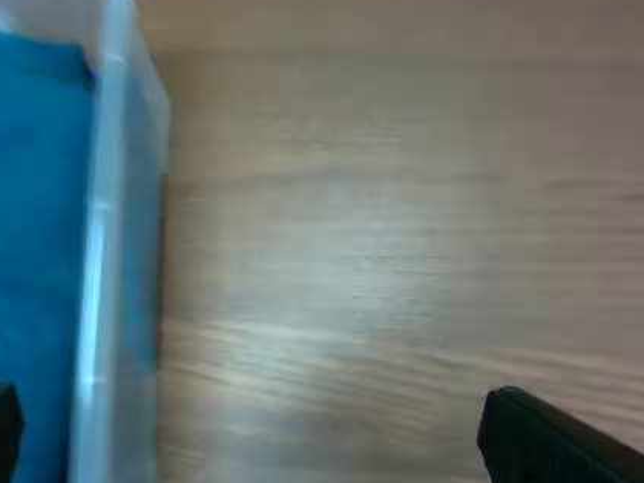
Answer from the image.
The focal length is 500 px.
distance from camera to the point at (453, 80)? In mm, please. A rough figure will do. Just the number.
378
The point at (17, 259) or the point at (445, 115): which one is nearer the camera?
point at (17, 259)
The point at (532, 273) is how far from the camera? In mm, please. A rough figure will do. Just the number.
350
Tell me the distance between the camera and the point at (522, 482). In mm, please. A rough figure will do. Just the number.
90
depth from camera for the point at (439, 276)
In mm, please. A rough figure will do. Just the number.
351
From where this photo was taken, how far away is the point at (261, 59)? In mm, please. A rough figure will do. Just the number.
386
